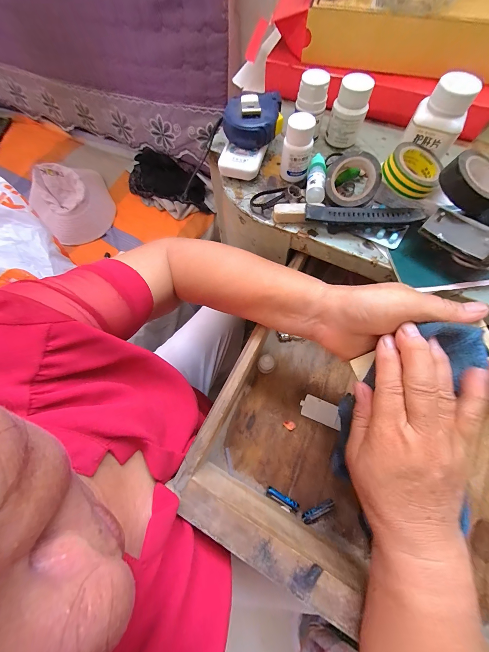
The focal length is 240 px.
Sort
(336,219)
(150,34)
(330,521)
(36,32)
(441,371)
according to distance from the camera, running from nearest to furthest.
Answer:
(441,371) < (336,219) < (330,521) < (150,34) < (36,32)

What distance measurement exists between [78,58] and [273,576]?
1.184 metres

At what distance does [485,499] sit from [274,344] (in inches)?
12.24

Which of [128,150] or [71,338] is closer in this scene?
[71,338]

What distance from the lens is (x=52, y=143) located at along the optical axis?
2.888ft

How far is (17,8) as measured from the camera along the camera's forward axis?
0.672m

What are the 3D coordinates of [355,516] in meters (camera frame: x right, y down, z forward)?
(0.135, 0.231, 0.293)

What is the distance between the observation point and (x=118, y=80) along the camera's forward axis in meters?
0.657

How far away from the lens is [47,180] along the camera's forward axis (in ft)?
2.380

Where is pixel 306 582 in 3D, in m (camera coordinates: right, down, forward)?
(0.052, 0.216, 0.203)

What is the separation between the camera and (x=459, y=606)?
0.153 meters

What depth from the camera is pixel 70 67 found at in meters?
0.719

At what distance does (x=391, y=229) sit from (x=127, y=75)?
2.683 ft

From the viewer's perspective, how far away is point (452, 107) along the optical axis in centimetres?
22.4

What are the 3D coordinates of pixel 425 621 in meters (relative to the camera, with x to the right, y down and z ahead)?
(0.114, 0.187, 0.152)

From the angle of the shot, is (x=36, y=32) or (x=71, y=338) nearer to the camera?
(x=71, y=338)

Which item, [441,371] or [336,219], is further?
[336,219]

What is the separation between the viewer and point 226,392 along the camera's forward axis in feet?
0.866

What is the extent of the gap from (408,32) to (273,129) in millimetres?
200

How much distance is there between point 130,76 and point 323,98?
655 millimetres

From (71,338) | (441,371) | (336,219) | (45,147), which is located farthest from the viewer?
(45,147)

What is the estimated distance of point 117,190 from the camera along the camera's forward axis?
2.648 feet

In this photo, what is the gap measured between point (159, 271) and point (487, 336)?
1.013 ft
